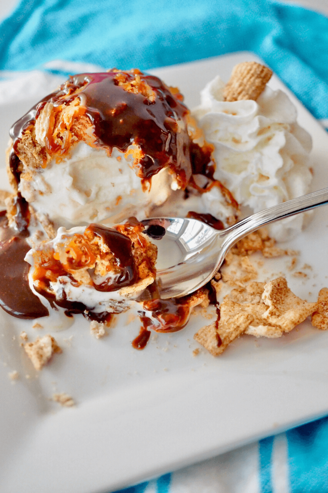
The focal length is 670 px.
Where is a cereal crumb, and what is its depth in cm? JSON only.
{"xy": [42, 350], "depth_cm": 27.9}
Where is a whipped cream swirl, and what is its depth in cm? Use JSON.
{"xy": [258, 150], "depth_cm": 32.2}
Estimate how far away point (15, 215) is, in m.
0.32
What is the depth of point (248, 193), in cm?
32.4
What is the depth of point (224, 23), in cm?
43.3
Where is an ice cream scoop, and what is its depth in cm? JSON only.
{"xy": [101, 150], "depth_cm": 29.2}
